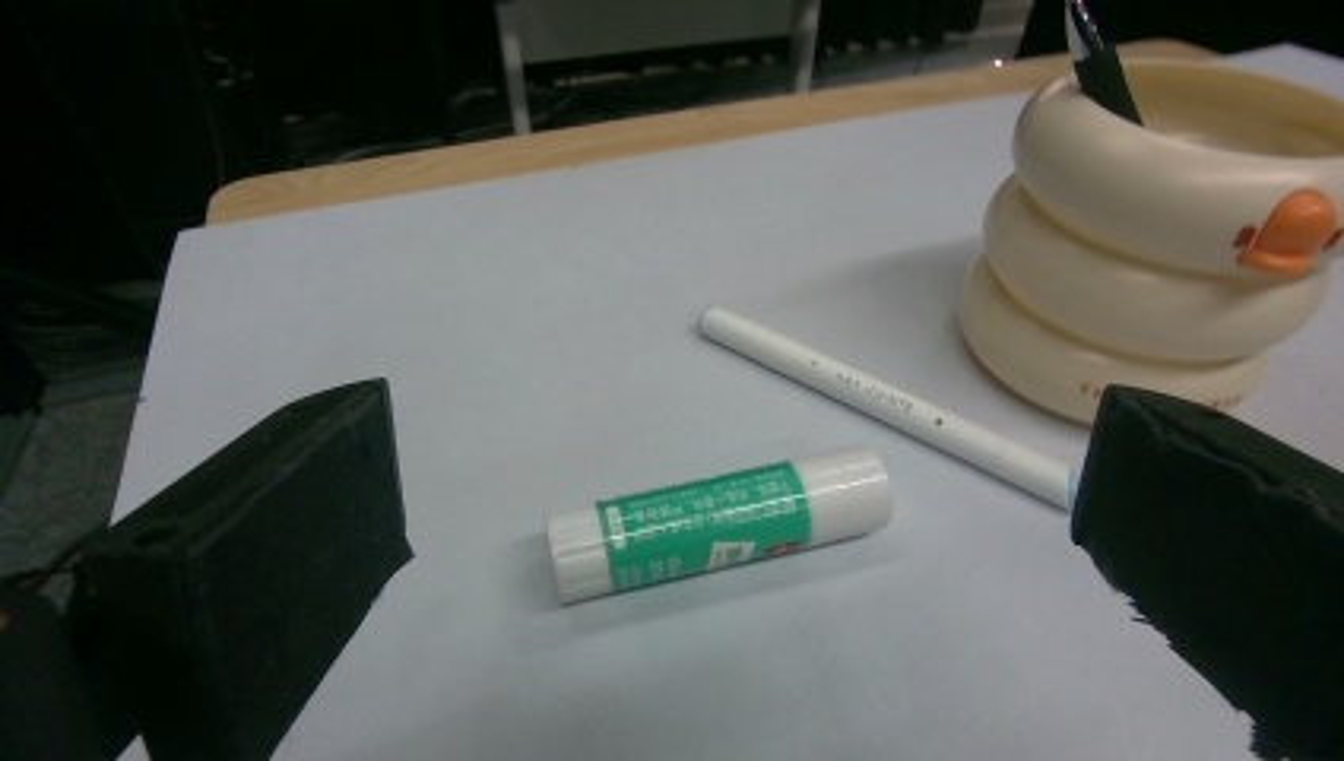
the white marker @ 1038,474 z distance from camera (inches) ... 8.5
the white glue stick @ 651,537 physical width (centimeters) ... 2.4
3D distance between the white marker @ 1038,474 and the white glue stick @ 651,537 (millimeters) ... 125
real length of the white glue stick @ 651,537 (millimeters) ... 95
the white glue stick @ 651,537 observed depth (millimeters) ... 183
